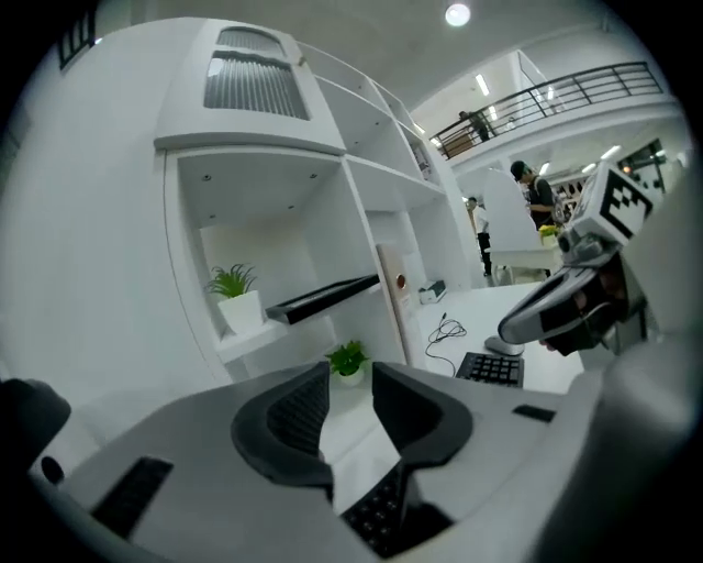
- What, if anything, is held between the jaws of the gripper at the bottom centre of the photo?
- Nothing; the jaws are open.
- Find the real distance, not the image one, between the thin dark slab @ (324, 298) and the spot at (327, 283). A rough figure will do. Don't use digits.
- Twenty-three centimetres
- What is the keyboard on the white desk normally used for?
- It is normally used for typing and entering commands into a computer.
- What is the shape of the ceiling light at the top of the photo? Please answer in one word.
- Round
